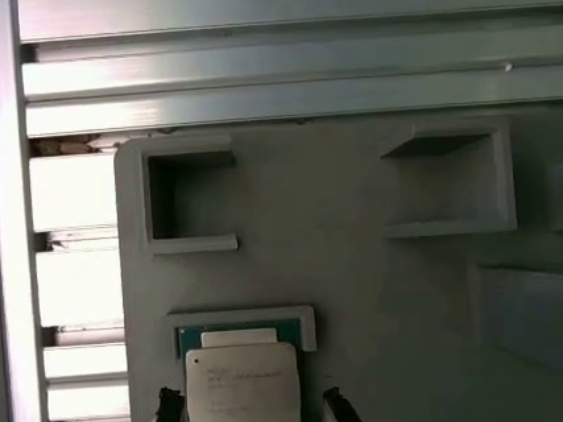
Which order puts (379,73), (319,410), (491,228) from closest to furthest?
1. (491,228)
2. (319,410)
3. (379,73)

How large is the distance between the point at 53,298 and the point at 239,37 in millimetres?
135

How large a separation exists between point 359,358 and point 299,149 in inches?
3.46

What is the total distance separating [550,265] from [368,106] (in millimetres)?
99

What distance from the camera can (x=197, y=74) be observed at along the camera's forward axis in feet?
0.719

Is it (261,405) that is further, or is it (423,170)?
(423,170)

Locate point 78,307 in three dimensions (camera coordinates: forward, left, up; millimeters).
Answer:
(209, 85, -40)

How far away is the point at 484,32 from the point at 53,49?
0.182 m

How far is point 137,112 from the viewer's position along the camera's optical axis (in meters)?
0.216

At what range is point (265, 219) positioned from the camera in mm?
213

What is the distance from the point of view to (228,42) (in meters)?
0.223

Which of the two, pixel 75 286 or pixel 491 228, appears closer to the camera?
pixel 491 228

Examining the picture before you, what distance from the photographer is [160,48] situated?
220mm

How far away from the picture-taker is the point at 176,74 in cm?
21.8

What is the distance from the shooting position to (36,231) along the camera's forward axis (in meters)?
0.210

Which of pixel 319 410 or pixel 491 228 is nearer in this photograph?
pixel 491 228

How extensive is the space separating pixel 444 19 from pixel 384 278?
11.3cm

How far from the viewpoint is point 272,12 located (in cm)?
22.4

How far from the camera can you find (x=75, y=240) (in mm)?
212

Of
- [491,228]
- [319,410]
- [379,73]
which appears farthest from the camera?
[379,73]

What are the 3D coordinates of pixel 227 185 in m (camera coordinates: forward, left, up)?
(0.213, 0.022, 0.010)

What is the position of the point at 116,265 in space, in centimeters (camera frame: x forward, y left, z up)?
(21.1, 6.9, -2.3)

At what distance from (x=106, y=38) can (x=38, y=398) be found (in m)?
0.154
